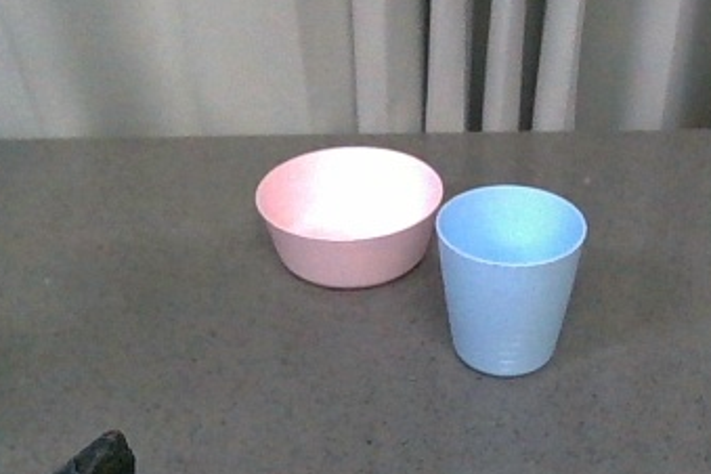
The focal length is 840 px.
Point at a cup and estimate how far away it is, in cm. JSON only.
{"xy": [512, 242], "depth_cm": 46.6}
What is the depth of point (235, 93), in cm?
69.6
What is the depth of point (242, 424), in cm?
42.0
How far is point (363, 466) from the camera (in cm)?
39.6
